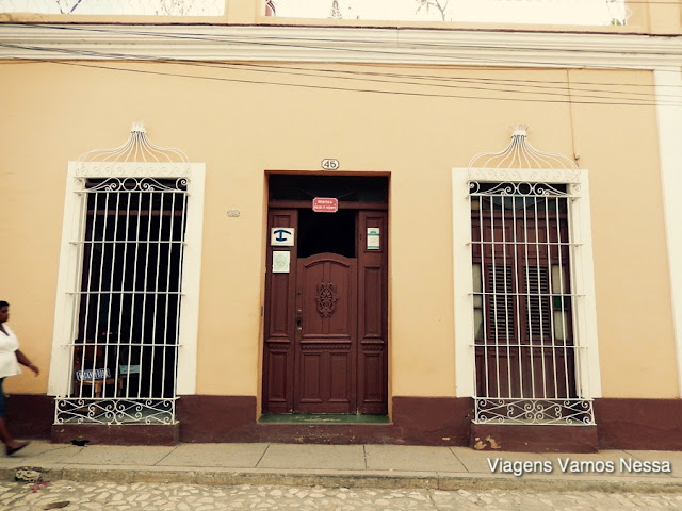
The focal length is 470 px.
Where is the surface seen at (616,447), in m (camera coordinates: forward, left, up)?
(4.74, -2.76, -1.93)

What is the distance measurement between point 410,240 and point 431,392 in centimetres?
158

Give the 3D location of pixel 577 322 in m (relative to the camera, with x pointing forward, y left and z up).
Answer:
(4.98, -2.49, -0.70)

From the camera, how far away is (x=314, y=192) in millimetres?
5633

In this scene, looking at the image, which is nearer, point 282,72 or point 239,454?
point 239,454

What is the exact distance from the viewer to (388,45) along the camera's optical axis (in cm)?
526

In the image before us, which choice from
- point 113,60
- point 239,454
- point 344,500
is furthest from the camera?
point 113,60

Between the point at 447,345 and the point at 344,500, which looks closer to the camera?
the point at 344,500

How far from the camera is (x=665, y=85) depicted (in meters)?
5.24

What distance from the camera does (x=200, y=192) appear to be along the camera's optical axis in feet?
16.6

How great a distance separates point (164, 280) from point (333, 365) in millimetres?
2119

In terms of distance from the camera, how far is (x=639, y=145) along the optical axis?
16.9ft

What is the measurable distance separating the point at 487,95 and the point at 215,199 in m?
3.20

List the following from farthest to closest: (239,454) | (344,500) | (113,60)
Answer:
(113,60)
(239,454)
(344,500)

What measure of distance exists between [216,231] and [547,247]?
3594 mm

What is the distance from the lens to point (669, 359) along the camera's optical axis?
4859 mm

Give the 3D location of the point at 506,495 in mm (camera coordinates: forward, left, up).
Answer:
(3879, -1358, -1969)

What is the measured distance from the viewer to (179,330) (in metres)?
4.90

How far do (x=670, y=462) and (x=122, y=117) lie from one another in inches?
257

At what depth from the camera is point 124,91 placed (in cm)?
524

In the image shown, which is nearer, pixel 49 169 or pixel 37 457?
pixel 37 457

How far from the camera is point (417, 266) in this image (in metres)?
5.00

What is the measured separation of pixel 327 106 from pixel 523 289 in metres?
2.93
